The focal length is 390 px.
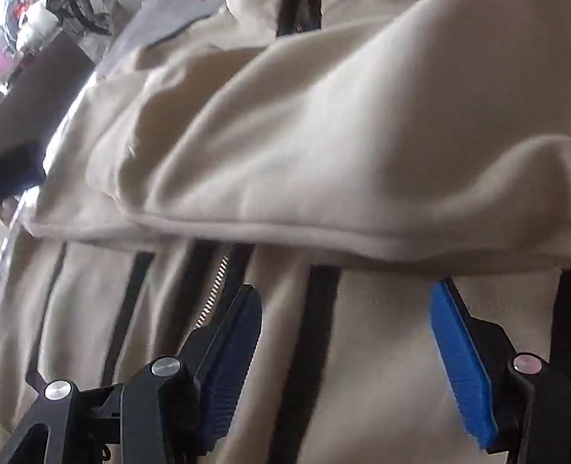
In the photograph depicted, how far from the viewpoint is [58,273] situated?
0.848 ft

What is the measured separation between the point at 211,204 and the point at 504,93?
13.8cm

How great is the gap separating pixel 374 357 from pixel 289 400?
0.129 feet

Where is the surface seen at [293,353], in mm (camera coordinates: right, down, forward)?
(2, 51, 157)

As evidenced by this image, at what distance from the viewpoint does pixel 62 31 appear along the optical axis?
3.482ft

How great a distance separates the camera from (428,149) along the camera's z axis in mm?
126

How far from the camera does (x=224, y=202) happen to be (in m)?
0.173

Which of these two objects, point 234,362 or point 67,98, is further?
point 67,98

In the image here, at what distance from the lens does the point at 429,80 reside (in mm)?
126

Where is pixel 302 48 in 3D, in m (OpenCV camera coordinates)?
(0.007, -0.105, 0.205)

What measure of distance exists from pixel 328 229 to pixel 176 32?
31.3 centimetres

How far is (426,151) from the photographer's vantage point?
0.412 feet

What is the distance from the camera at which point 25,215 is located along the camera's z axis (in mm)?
293

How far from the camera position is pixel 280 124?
0.184 meters

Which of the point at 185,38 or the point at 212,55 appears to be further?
the point at 185,38

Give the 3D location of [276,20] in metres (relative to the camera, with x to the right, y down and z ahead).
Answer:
(-0.011, -0.160, 0.266)

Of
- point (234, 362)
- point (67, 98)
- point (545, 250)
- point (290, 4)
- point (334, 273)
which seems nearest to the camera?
point (234, 362)

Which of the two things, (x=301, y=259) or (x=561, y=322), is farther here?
(x=301, y=259)

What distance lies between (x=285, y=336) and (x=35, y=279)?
9.37 inches

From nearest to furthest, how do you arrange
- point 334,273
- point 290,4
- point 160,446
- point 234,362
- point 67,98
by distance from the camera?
point 160,446, point 234,362, point 334,273, point 290,4, point 67,98

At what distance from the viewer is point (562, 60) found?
13.5 cm

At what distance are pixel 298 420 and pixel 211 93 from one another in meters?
0.184

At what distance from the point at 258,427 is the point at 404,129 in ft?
0.427
